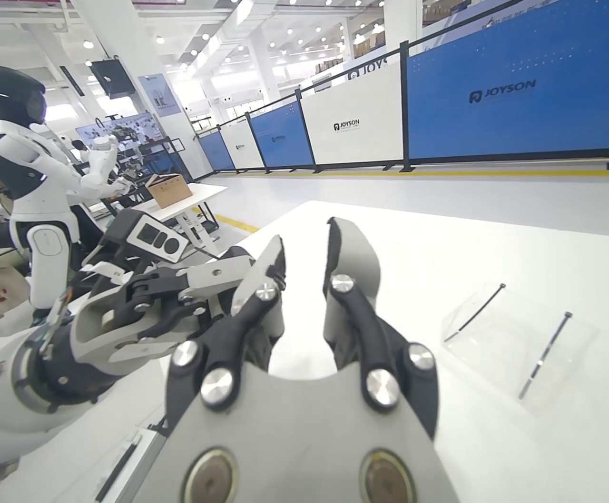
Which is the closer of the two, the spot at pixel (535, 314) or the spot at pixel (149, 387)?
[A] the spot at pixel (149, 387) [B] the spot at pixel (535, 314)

B

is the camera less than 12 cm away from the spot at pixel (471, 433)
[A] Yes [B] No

B

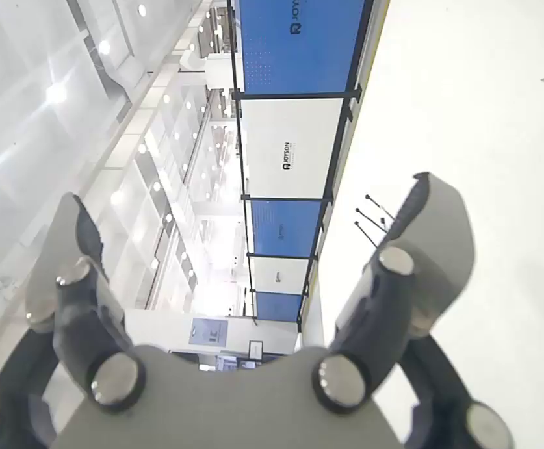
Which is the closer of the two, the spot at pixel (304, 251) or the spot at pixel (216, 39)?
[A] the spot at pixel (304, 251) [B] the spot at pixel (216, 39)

A

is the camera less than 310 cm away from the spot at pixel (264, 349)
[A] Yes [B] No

B

